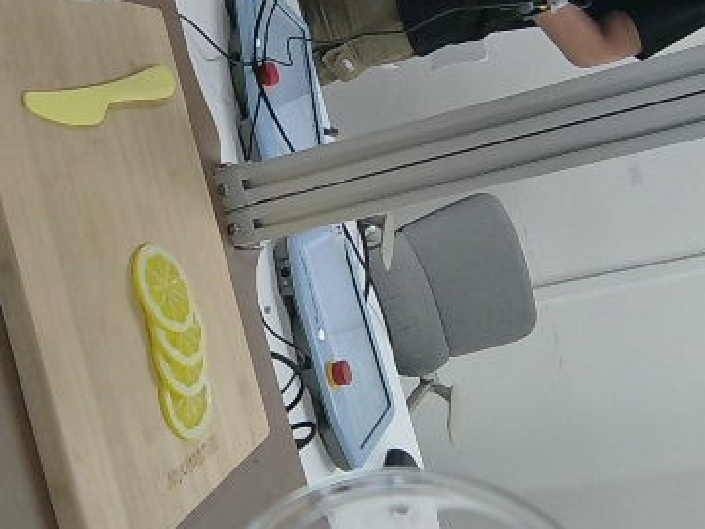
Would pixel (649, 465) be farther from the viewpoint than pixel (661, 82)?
Yep.

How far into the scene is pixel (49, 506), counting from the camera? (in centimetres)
46.3

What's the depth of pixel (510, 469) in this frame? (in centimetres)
278.3

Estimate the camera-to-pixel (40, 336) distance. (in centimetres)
45.2

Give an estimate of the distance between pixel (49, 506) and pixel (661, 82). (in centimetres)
46.5

